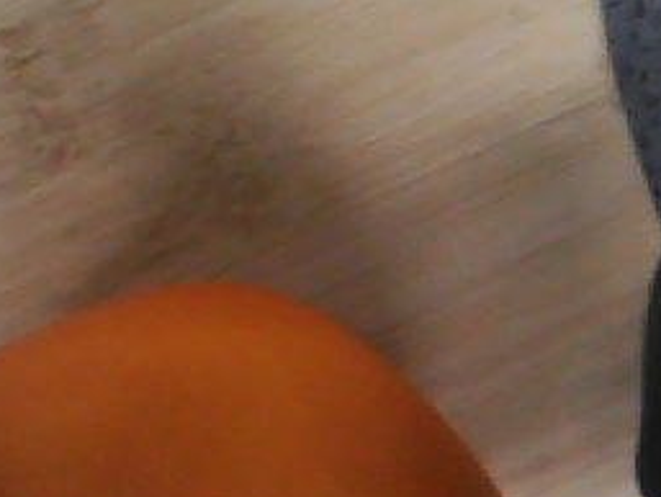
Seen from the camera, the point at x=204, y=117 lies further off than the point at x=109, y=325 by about 38 millimetres.
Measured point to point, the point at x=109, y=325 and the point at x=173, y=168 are 42 millimetres apart.
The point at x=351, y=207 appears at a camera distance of 161 millimetres.
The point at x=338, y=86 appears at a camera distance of 158 millimetres.
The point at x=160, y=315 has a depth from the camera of 121 millimetres.
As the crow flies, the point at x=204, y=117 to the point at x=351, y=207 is 22 millimetres.
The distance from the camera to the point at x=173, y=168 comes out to 158 millimetres.
